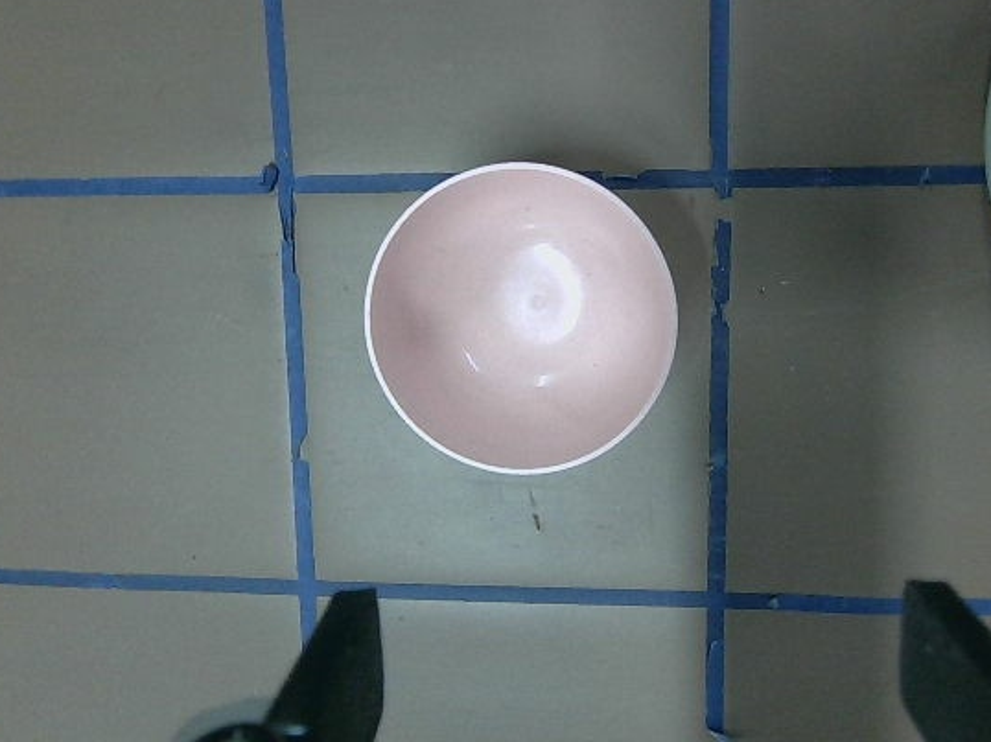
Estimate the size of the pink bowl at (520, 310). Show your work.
Real size ~ 15.0 cm
Opposite edges: (365, 317), (676, 317)
Apparent size = 676 - 365 = 311 px
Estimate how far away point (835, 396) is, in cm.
46.3
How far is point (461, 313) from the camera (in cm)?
46.5
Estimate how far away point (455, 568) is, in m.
0.50
